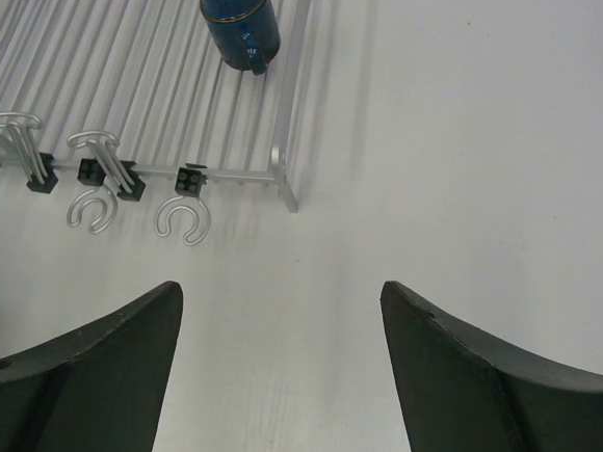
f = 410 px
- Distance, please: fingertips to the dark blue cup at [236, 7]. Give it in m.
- approx. 0.298m
